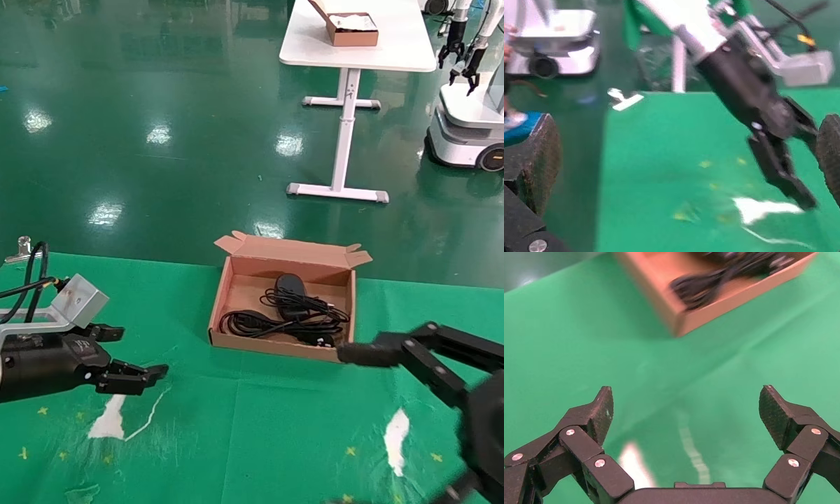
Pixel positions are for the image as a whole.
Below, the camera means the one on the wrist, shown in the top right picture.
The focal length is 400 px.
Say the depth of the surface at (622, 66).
about 248 centimeters
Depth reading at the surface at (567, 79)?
about 237 centimeters
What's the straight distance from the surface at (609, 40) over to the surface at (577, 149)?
about 111 centimeters
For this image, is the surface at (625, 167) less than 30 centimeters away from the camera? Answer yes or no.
no
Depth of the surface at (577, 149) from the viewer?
about 191 centimeters
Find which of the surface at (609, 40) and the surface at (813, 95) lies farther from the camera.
the surface at (609, 40)
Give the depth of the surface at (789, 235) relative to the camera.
about 62 centimeters
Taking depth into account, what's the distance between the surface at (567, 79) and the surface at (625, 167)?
about 176 centimeters
